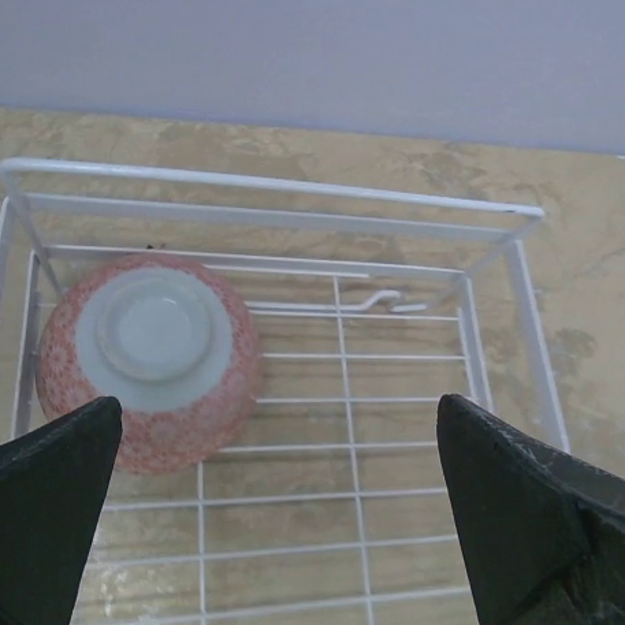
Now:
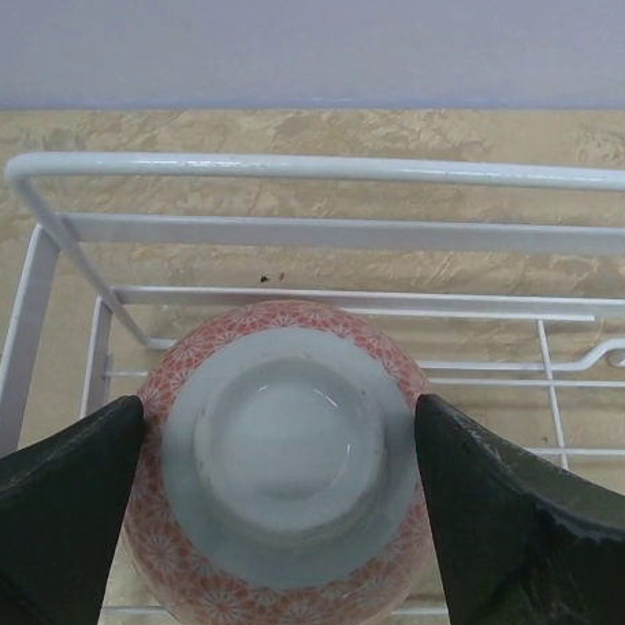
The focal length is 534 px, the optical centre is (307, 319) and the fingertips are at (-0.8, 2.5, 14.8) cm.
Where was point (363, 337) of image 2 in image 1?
[201, 274]
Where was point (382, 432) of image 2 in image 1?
[209, 322]
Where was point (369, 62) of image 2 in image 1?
[231, 90]
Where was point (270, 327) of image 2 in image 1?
[142, 267]
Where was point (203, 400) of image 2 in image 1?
[100, 308]
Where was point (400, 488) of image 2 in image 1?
[220, 355]
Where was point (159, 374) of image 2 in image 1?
[70, 296]
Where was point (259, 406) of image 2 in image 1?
[135, 311]
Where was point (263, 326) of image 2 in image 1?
[138, 266]
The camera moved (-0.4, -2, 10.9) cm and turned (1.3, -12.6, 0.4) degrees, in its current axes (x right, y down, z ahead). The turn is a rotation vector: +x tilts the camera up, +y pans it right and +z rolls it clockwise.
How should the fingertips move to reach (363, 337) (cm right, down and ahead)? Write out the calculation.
In image 1: (201, 274)
Lens distortion: small
Without the rotation = (201, 274) rotated by (-1.3, 12.6, -0.4) degrees = (320, 287)
Shift in y = 287 − 337 = -50 px
Pixels from centre = 287 − 319 = -32 px
Depth = (focal length × move down − pixels from centre × move ahead) / shift = (534 × (-2) − (-32) × 10.9) / (-50) = (-1068 − (-348.8)) / (-50) = -719.2 / (-50) = 14.4 cm
Right of the camera = (x − centre x) × depth / focal length = (363 − 307) × 14.4 / 534 = 1.5 cm
Down from the camera = (y − centre y) × depth / focal length = (337 − 319) × 14.4 / 534 = 0.5 cm
Offset = (right, down, depth) − fingertips = (1.5, 0.5, 14.4) − (-0.8, 2.5, 14.8) = (2.3, -2.0, -0.4) cm
Between the fingers? maybe
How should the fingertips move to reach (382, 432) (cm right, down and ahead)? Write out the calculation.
In image 1: (209, 322)
Lens distortion: small
Without the rotation = (209, 322) rotated by (-1.3, 12.6, -0.4) degrees = (328, 334)
Shift in y = 334 − 432 = -98 px
Pixels from centre = 334 − 319 = 15 px
Depth = (focal length × move down − pixels from centre × move ahead) / shift = (534 × (-2) − 15 × 10.9) / (-98) = (-1068 − 163.5) / (-98) = -1231.5 / (-98) = 12.6 cm
Right of the camera = (x − centre x) × depth / focal length = (382 − 307) × 12.6 / 534 = 1.8 cm
Down from the camera = (y − centre y) × depth / focal length = (432 − 319) × 12.6 / 534 = 2.7 cm
Offset = (right, down, depth) − fingertips = (1.8, 2.7, 12.6) − (-0.8, 2.5, 14.8) = (2.6, 0.2, -2.2) cm
Between the fingers? maybe
